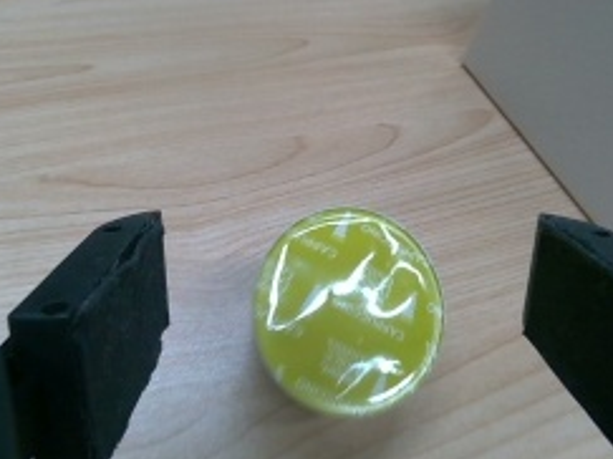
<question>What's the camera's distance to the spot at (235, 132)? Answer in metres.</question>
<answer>I'd say 0.216m.</answer>
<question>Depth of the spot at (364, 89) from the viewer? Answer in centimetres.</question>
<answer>24.4cm or so.</answer>
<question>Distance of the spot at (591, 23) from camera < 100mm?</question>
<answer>No</answer>
